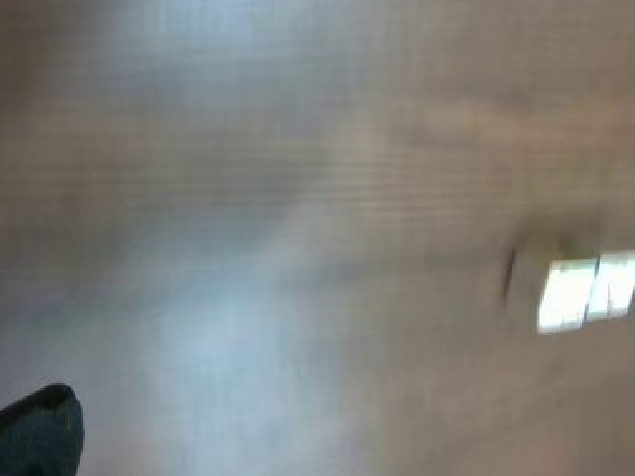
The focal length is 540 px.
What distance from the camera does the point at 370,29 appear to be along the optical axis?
21.0cm

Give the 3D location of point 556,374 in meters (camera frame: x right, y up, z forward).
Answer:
(0.149, -0.085, 0.328)

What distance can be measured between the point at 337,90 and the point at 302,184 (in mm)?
41

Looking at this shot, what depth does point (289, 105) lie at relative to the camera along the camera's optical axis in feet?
0.696

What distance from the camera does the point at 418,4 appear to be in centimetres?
21.2

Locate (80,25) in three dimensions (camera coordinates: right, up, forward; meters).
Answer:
(-0.078, 0.070, 0.181)

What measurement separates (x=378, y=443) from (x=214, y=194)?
173 mm

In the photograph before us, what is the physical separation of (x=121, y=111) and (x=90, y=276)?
2.57 inches

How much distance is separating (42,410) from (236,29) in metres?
0.151

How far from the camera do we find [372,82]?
8.61 inches

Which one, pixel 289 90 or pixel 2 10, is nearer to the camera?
pixel 2 10

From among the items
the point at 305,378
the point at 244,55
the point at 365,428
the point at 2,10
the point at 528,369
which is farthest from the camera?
the point at 528,369

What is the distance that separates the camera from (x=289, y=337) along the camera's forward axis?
25.5 centimetres

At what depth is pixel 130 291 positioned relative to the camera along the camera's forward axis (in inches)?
8.74

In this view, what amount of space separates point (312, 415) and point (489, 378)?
0.356 feet

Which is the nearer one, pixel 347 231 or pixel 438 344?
pixel 347 231

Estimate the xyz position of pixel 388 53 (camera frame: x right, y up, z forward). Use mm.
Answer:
(29, 75, 216)

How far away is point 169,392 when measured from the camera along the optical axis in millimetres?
246

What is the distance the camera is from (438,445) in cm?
31.8

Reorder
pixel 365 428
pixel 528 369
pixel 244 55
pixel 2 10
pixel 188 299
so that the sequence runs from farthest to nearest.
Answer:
1. pixel 528 369
2. pixel 365 428
3. pixel 188 299
4. pixel 244 55
5. pixel 2 10

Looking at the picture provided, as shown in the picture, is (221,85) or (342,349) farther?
(342,349)

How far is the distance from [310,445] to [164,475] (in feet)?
0.238

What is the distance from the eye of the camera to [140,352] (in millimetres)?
234
